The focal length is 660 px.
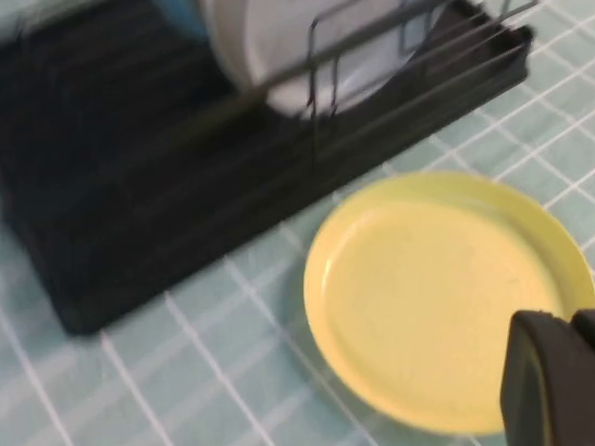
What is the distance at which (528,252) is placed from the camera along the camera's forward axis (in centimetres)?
44.8

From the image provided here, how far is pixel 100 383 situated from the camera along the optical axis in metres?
0.44

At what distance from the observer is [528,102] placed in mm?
529

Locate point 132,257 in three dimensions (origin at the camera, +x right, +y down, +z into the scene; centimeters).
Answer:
(-11.7, 2.4, 46.9)

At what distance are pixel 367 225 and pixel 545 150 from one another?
15.0cm

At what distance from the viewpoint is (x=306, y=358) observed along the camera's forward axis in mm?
433

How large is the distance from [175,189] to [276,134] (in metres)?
0.09

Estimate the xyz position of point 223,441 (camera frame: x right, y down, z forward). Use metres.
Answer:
(-0.046, 0.135, 0.411)

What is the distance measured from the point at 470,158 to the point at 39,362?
1.129ft

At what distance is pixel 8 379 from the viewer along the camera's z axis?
45.1cm

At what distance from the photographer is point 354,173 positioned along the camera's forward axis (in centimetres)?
50.4

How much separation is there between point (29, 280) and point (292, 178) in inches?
8.18

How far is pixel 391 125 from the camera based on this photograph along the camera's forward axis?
520 mm

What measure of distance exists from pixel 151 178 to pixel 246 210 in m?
0.09

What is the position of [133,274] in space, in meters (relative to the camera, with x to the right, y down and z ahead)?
(-0.114, 0.036, 0.459)

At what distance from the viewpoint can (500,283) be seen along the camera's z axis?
1.438ft

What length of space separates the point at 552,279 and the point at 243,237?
0.21m

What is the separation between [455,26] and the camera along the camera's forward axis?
574 mm
